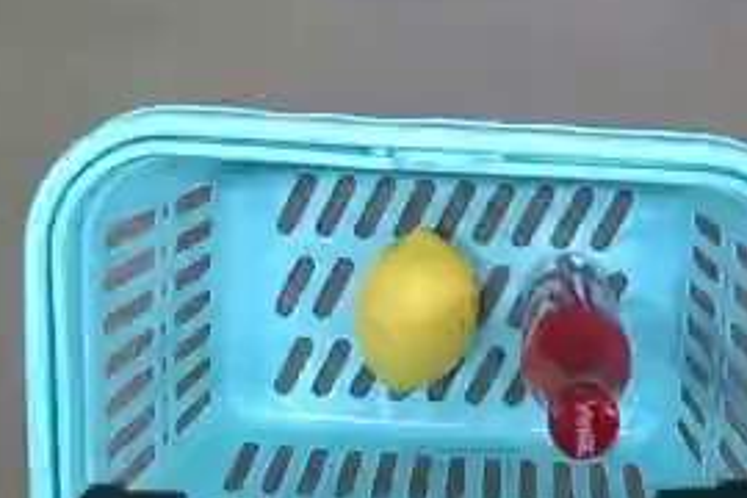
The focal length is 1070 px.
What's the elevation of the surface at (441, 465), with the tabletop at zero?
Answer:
4 centimeters
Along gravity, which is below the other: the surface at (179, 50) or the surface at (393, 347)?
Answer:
the surface at (179, 50)
